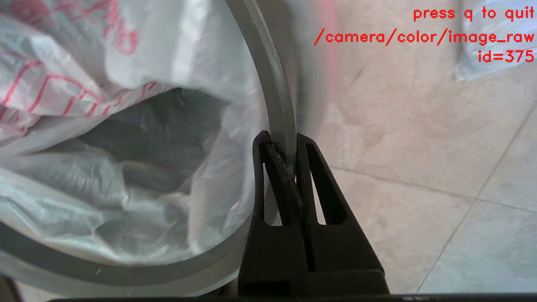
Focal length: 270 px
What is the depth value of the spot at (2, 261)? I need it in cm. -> 17.0 cm.
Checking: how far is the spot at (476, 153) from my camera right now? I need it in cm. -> 37.9 cm.
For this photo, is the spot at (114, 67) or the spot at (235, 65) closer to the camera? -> The spot at (235, 65).
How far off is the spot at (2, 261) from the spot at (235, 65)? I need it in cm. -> 19.5 cm.
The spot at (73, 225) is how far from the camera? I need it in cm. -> 17.9 cm.
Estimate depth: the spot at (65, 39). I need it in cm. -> 15.2 cm.
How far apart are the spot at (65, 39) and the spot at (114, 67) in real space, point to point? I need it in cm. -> 3.4 cm.
